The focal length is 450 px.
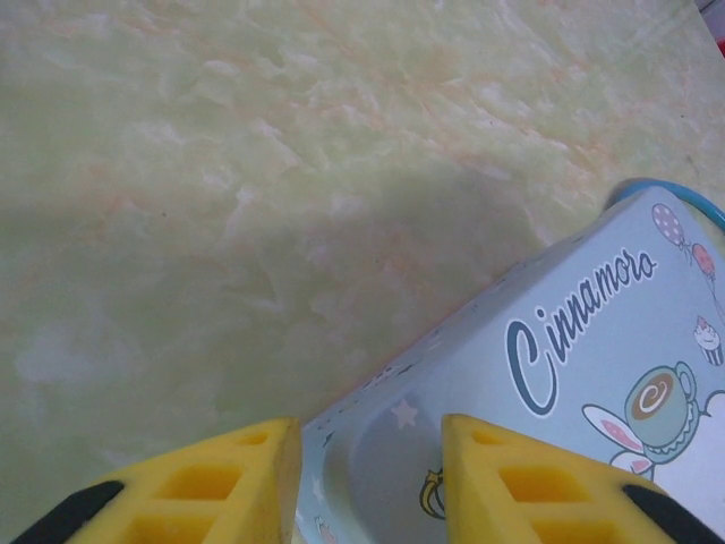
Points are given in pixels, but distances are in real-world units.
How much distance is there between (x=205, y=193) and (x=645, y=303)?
0.16m

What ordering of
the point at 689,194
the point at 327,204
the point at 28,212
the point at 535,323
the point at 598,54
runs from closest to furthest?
the point at 535,323 → the point at 28,212 → the point at 327,204 → the point at 689,194 → the point at 598,54

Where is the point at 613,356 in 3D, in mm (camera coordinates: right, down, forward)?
(74, 25, 131)

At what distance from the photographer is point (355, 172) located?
0.676 ft

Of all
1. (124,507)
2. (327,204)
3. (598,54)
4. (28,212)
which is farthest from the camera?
(598,54)

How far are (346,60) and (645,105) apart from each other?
0.28m

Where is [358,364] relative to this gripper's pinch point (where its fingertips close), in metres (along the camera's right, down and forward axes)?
(-0.003, 0.006, 0.078)

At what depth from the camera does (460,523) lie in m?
0.07

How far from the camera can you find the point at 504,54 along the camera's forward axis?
29.7cm

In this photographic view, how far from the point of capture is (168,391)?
142 millimetres

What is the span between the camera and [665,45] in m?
0.43

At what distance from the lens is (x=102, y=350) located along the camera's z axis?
13.8 centimetres

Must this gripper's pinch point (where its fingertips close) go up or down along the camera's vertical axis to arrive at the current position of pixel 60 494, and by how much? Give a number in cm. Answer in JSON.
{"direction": "down", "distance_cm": 3.2}

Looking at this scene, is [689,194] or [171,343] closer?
[171,343]

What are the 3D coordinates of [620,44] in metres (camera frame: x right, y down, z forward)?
(0.224, -0.198, 0.384)

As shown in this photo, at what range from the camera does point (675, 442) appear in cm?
13.2

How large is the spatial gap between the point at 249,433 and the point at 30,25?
0.18m

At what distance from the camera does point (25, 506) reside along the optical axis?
118mm

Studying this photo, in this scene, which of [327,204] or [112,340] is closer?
[112,340]

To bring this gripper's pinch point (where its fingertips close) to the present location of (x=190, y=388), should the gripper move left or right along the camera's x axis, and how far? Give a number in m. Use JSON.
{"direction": "left", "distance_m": 0.057}

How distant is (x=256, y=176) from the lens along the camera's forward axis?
7.20 inches

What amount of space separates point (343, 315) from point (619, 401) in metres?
0.10

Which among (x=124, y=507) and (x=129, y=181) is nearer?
(x=124, y=507)

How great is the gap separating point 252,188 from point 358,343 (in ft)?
0.25

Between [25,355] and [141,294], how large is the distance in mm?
36

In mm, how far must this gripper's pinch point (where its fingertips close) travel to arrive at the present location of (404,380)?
13

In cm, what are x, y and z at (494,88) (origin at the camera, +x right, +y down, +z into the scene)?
(8.3, -11.5, 27.8)
